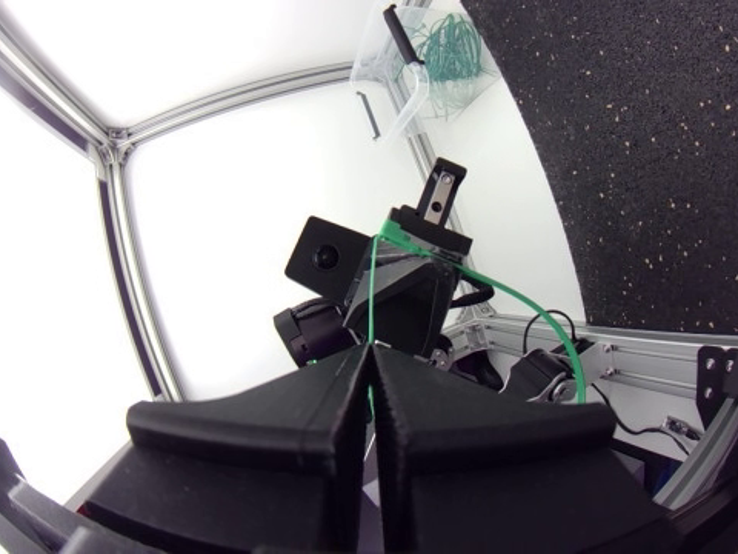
further back: the spot at (x=257, y=322) or the spot at (x=412, y=328) ... spot at (x=257, y=322)
range to the spot at (x=212, y=262) (centimetres) ... 73.5
farther item, the spot at (x=563, y=70) vs the spot at (x=591, y=200) ... spot at (x=591, y=200)
the spot at (x=363, y=42) camera range (centimetres) ... 52.1
camera-to-spot at (x=543, y=340) distance (centimetres) ... 57.7
